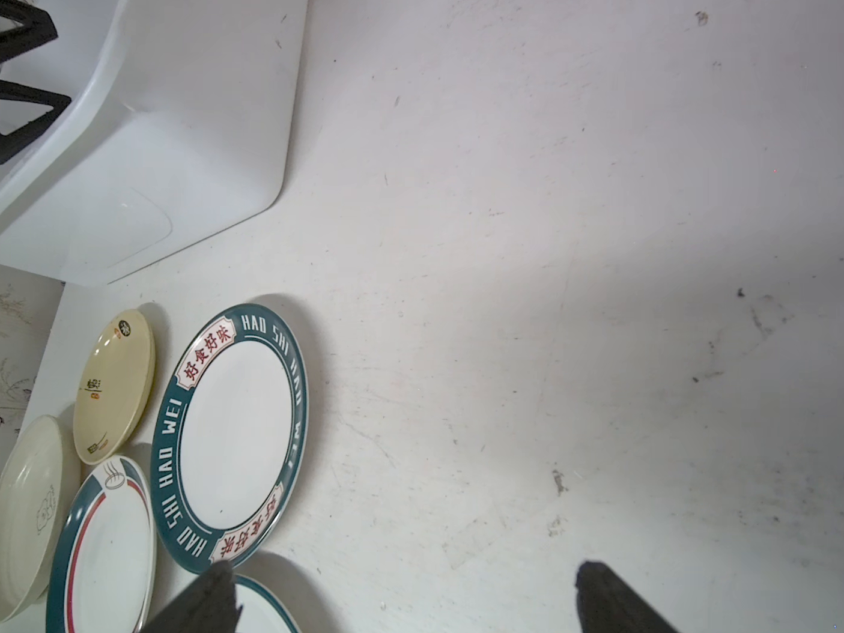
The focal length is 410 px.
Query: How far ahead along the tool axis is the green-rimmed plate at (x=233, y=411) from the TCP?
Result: 20.0 cm
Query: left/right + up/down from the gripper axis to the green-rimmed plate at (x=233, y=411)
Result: left: 13.1 cm, then down: 9.1 cm
